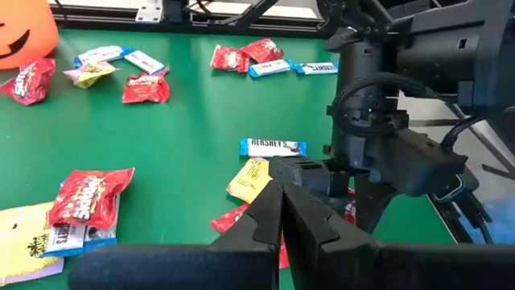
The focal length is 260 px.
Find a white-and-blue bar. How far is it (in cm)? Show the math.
Position in the image: (273, 147)
Edges: (240, 147), (307, 150)
Size in pixels = √((307 - 240)² + (150 - 147)²) = 67 px
Actual size ≈ 9.6 cm
Distance = focal length × actual size / size in pixels = 260 × 9.6 / 67 = 37.3 cm
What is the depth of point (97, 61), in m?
0.449
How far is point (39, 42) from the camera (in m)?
0.420
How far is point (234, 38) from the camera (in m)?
0.577
